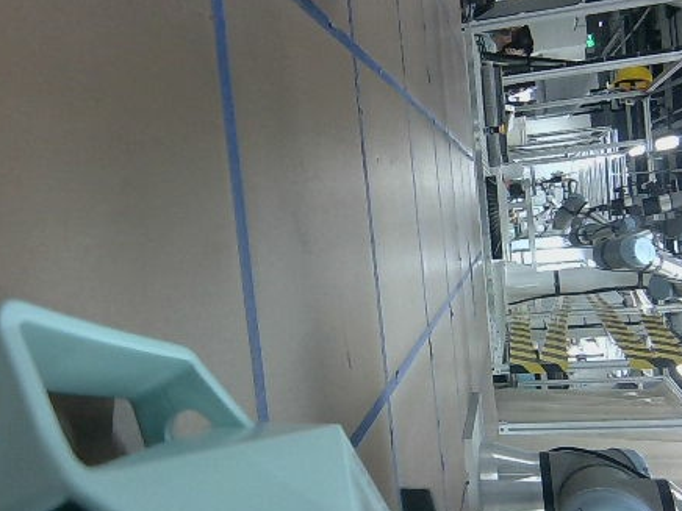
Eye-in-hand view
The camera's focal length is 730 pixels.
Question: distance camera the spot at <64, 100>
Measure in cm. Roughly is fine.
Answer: I'd say 17 cm.

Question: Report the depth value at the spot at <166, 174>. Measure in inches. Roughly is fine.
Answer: About 8 in from the camera.

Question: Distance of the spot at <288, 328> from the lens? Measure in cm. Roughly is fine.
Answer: Depth: 31 cm.

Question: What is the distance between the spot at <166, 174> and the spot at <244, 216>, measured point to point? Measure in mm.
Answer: My estimate is 61 mm.

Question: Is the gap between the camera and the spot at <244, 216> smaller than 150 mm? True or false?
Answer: false

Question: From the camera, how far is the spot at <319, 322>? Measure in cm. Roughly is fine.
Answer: That's 36 cm.

